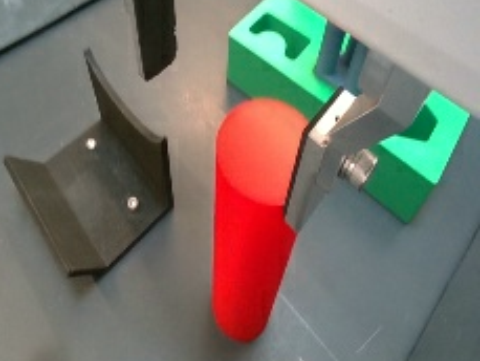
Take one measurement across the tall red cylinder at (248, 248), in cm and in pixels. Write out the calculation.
Actual size ≈ 14.6 cm
Opposite edges: (239, 338), (265, 100)
Size in pixels = √((265 − 239)² + (338 − 100)²) = 239 px
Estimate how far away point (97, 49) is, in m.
0.429
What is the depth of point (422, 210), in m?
0.317
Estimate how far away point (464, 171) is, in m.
0.338
